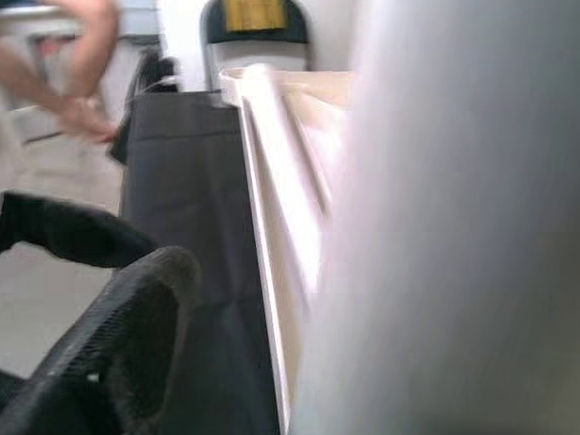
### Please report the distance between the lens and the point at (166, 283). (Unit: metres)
approximately 0.078 metres

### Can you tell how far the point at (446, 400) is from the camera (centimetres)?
approximately 6.7 centimetres

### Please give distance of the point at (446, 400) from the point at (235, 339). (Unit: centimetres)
approximately 15.8 centimetres

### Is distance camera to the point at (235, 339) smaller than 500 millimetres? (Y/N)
Y

